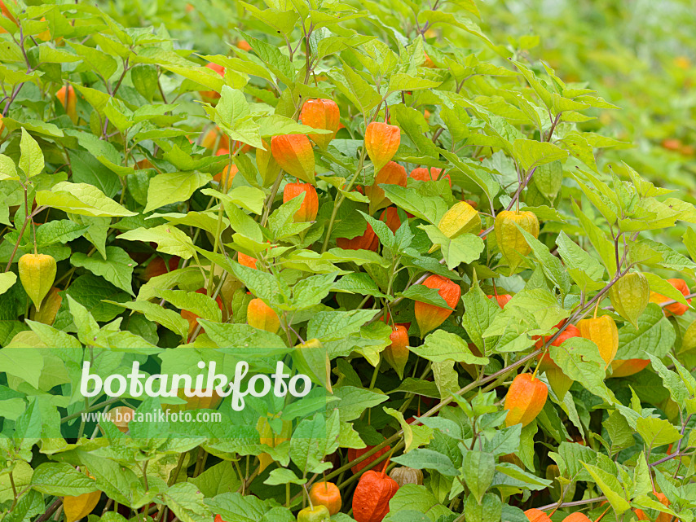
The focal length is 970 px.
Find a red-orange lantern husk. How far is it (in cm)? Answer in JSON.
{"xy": [430, 310], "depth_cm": 77.9}
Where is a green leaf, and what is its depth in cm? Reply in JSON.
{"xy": [81, 200], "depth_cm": 76.4}
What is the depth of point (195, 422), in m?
0.705
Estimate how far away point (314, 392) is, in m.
0.707
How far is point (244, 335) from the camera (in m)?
0.694
